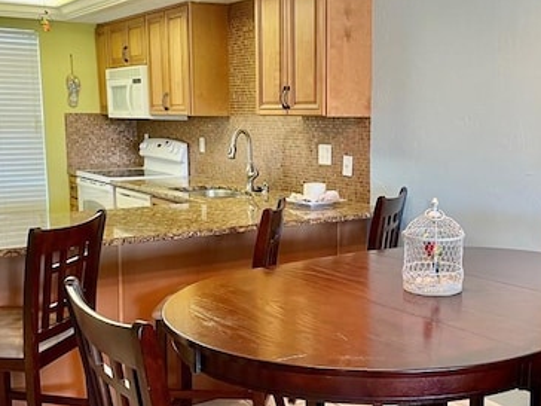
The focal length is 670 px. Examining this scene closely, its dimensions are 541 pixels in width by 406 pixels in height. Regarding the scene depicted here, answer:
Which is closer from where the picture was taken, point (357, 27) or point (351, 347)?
point (351, 347)

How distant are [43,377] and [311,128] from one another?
2.13 m

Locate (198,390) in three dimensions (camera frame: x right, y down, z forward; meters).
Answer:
(-0.30, 0.80, 2.87)

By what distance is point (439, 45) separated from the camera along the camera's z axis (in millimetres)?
3138

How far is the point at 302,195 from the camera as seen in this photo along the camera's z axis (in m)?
3.75

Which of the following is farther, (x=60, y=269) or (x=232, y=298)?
(x=60, y=269)

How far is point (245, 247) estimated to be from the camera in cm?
319

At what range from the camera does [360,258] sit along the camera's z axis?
2388 mm

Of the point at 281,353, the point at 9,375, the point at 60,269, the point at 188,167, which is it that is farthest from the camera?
the point at 188,167

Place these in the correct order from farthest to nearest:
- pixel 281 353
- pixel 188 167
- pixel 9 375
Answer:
1. pixel 188 167
2. pixel 9 375
3. pixel 281 353

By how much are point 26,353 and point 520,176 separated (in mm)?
2021

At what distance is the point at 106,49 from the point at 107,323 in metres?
4.96

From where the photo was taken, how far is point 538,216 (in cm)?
272

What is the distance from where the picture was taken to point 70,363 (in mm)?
2852

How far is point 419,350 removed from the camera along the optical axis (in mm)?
1425

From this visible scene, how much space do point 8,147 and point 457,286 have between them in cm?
478

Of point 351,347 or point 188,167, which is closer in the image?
point 351,347

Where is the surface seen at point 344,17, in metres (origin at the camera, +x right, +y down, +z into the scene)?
(0.38, -0.95, 3.43)

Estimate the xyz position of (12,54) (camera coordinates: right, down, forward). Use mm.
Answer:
(-2110, -1219, 5731)

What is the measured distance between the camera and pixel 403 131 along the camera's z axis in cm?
340

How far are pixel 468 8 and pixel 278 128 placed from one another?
67.8 inches

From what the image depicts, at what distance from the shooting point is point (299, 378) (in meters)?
1.36

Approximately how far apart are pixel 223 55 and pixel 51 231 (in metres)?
2.80
